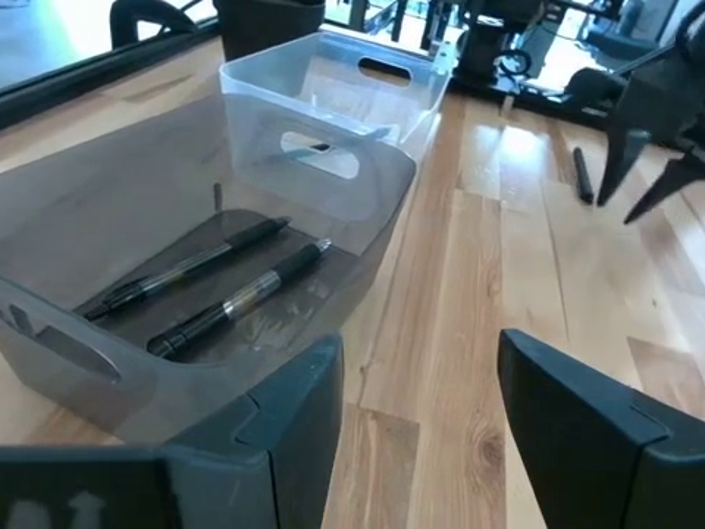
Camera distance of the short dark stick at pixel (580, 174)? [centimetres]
Roughly 51.5 centimetres.
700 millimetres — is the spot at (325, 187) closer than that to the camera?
Yes.
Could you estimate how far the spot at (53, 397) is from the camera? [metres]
Roughly 0.212 metres.
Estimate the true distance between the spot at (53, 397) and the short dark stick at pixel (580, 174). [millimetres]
Roughly 514 millimetres.
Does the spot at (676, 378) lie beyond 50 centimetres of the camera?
No.
